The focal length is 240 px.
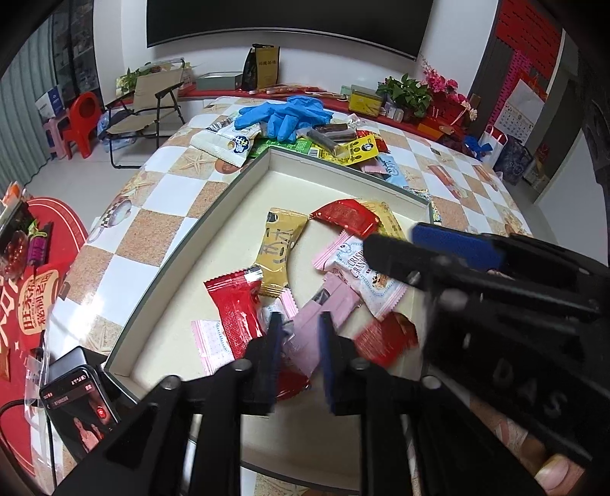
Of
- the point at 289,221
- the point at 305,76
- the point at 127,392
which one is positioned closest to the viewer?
the point at 127,392

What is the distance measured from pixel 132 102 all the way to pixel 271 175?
164.9 centimetres

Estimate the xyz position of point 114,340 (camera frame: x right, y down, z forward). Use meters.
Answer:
(-0.160, 0.069, 0.147)

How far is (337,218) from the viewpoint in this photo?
0.709 feet

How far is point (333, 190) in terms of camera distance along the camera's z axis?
27.2 cm

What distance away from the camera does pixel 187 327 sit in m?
0.17

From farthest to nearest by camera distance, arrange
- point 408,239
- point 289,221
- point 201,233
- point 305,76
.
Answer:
point 305,76 → point 408,239 → point 289,221 → point 201,233

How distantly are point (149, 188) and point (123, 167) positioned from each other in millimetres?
1355

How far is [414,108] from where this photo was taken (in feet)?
3.24

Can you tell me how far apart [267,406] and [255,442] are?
0.10 metres

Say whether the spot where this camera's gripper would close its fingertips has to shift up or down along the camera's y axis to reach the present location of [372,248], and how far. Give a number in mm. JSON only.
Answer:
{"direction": "up", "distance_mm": 41}

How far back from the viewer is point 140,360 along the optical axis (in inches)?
5.62

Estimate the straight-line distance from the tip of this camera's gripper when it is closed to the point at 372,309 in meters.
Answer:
0.07

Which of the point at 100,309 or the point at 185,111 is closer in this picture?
the point at 100,309

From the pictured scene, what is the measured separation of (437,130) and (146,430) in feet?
5.02

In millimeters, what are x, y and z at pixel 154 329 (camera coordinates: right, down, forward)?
(-118, 56, 159)

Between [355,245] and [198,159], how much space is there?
244 millimetres

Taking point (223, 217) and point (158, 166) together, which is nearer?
point (223, 217)

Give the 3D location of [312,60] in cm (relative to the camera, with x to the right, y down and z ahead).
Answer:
(8.4, -126.0, 106.9)

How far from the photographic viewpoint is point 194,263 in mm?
197

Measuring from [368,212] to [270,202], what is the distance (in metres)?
0.11

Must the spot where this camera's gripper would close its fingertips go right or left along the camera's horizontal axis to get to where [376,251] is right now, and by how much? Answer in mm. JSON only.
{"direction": "right", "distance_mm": 37}

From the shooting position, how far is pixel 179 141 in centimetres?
30.0

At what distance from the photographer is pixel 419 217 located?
255 mm

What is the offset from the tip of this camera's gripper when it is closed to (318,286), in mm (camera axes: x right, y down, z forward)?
(16, -13, 67)

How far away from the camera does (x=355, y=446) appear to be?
0.421ft

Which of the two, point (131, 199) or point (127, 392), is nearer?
point (127, 392)
